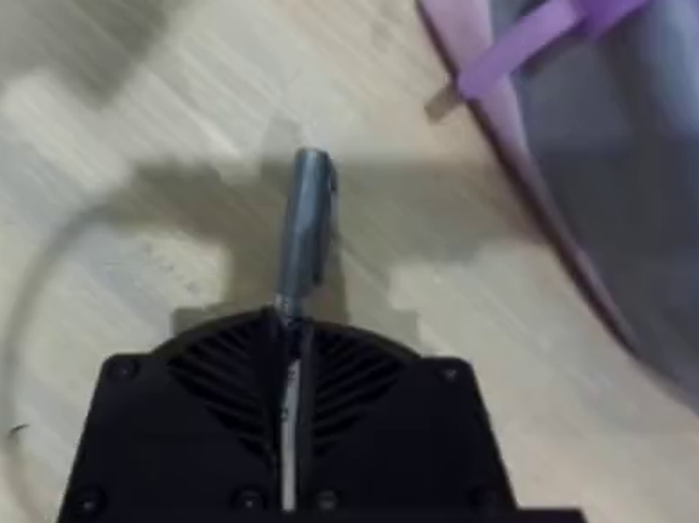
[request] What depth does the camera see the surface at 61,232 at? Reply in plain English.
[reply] I'd estimate 221mm.
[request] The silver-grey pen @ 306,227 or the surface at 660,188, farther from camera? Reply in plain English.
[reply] The silver-grey pen @ 306,227, it's more distant.
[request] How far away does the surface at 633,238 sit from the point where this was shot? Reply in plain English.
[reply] Estimated at 188mm.
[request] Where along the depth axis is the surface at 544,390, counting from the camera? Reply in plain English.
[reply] Close to 251mm.
